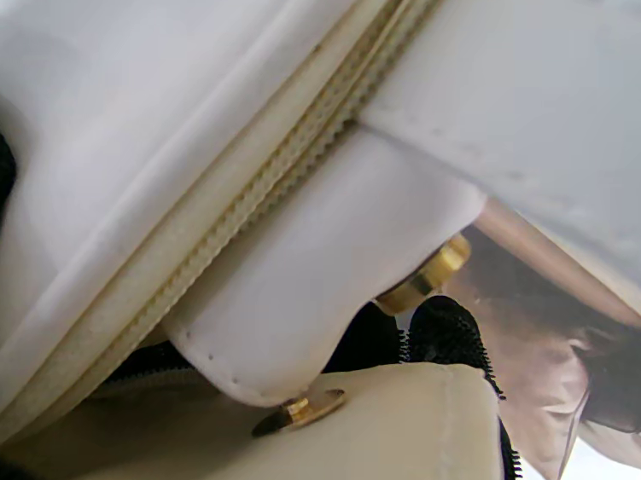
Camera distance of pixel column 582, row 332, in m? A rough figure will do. 0.49 meters.
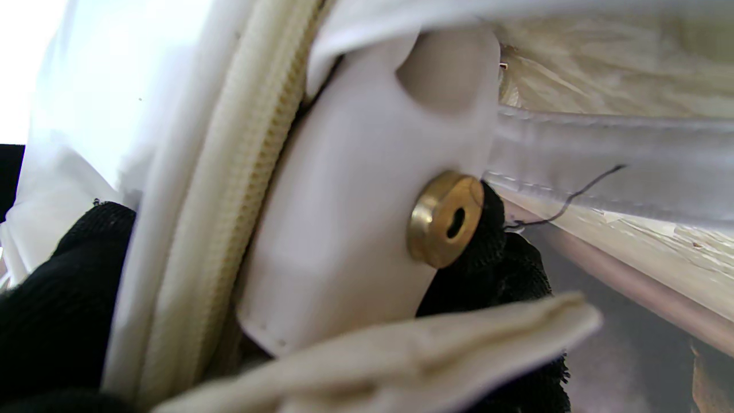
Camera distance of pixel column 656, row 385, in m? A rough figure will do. 0.34 meters.
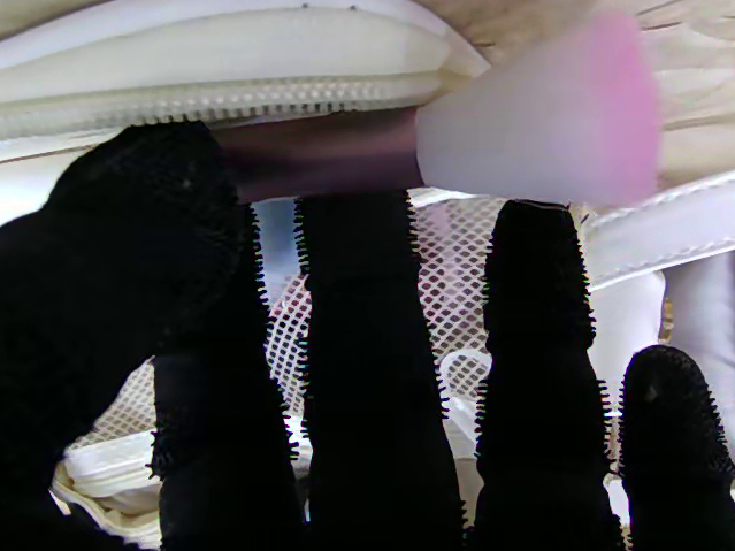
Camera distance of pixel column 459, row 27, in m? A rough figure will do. 0.10 meters.
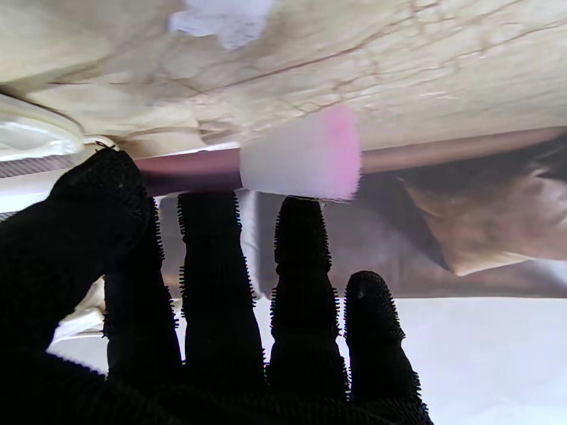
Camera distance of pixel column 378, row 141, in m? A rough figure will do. 0.42 meters.
